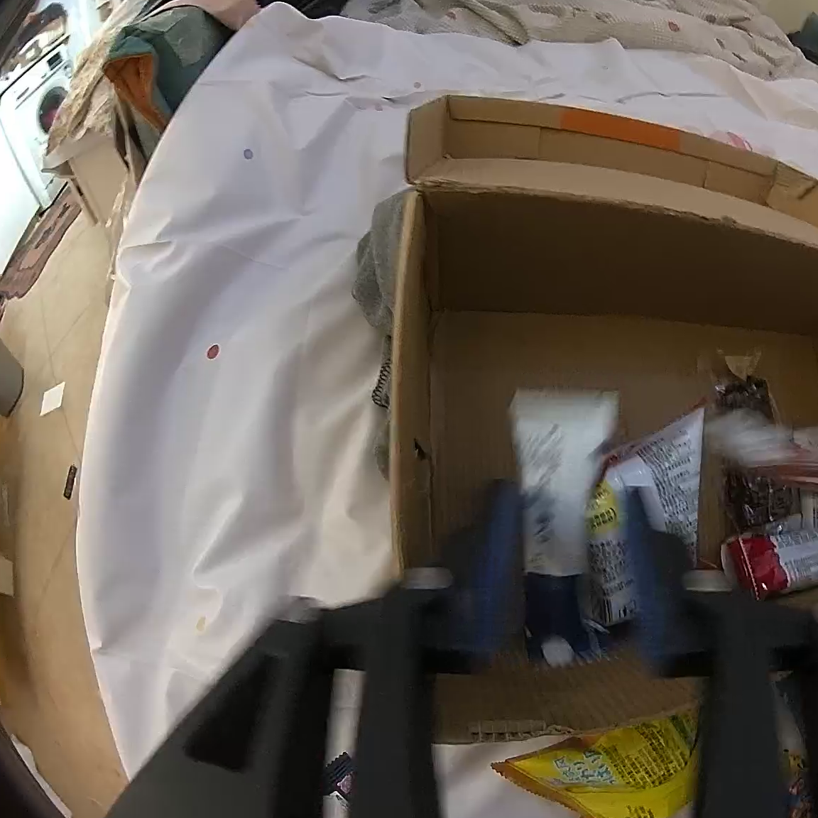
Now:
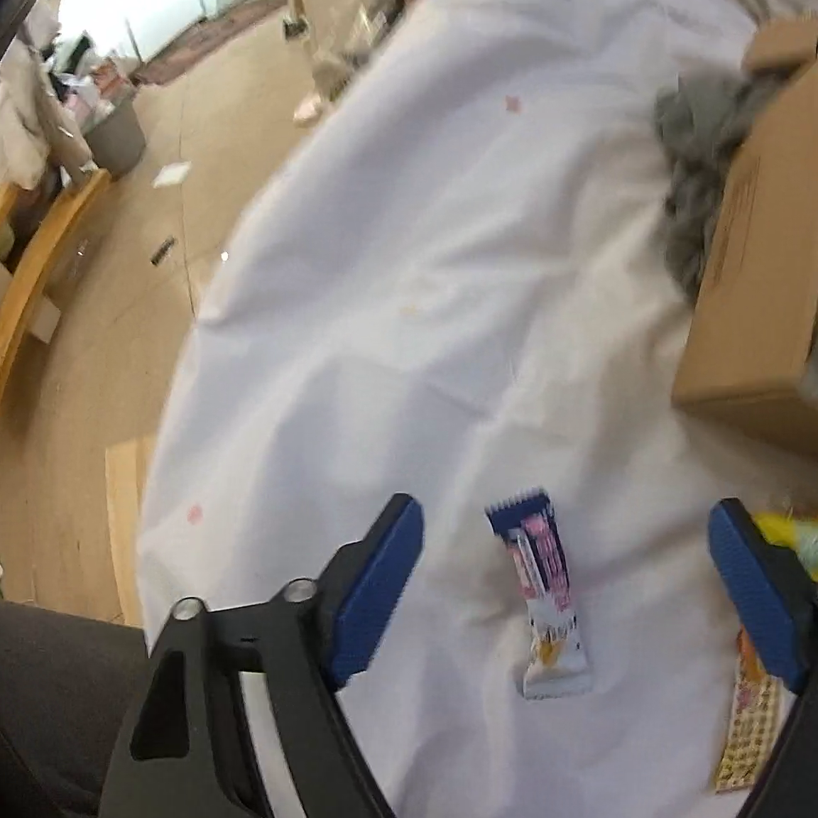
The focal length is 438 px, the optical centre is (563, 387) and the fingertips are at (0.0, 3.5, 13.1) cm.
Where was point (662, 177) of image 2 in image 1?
[375, 360]
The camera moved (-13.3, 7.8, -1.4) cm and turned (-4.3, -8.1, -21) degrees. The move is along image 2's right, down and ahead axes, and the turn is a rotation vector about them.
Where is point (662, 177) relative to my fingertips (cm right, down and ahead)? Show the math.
Same point in image 1: (375, 360)
Lens distortion: too large to triangulate
Depth by eye ≈ 27.0 cm
Right of the camera ≈ 6.8 cm
Down from the camera ≈ -14.4 cm
From the fingertips = (right, down, depth) - fingertips = (6.8, -14.4, 27.0) - (0.0, 3.5, 13.1) = (6.8, -17.9, 13.9) cm
If I closed now, would that point be between the fingertips? no
